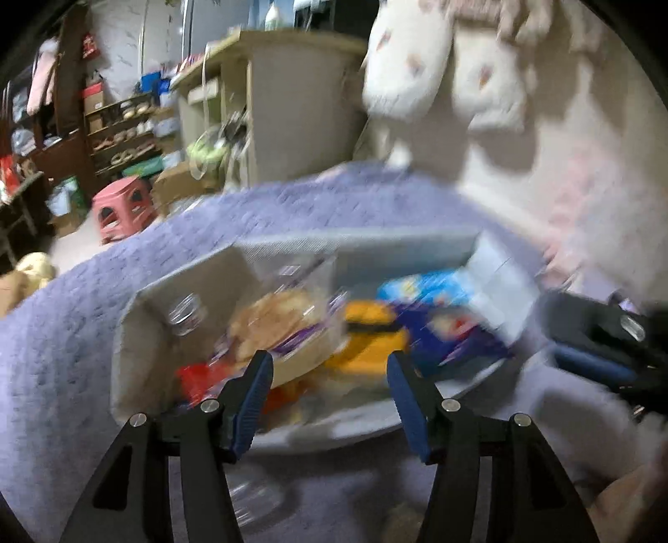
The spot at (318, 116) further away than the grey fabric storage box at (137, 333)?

yes

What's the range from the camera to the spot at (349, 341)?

0.174 m

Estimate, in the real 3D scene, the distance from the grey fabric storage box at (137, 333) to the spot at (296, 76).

0.607 m

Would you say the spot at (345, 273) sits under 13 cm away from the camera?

no

